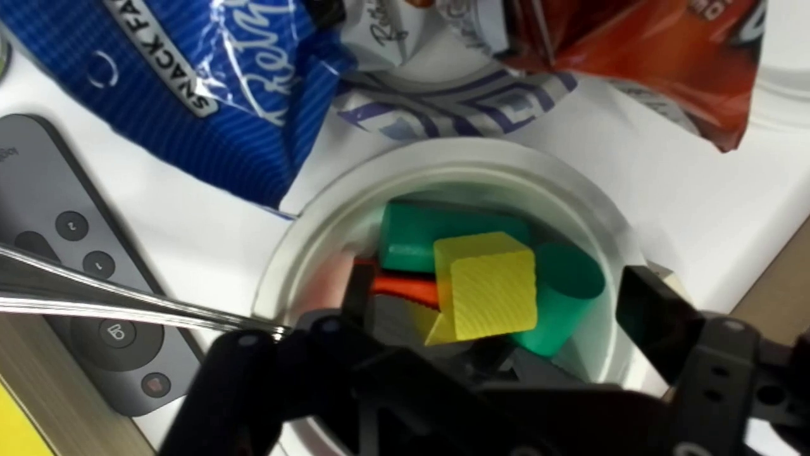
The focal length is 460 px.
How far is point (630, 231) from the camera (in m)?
0.173
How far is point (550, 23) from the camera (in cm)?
12.1
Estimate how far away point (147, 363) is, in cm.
21.6
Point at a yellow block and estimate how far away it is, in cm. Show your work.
Pixel: (494, 295)
Edge pixels: (482, 234), (492, 335)
Apparent size = √((492 - 482)² + (335 - 234)²) = 101 px
True size ≈ 3.9 cm
Distance = focal length × true size / apparent size = 460 × 3.9 / 101 = 17.8 cm
